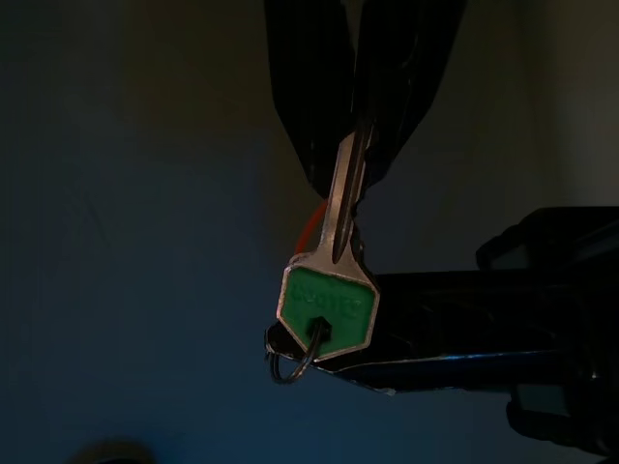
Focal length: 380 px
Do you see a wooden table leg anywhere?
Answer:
nope
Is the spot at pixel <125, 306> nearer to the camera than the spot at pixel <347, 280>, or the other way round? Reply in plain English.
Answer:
Should be the spot at pixel <347, 280>.
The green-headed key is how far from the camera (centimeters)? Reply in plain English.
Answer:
Roughly 8.5cm from the viewpoint.
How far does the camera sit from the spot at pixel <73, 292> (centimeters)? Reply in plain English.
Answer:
About 20.0cm.
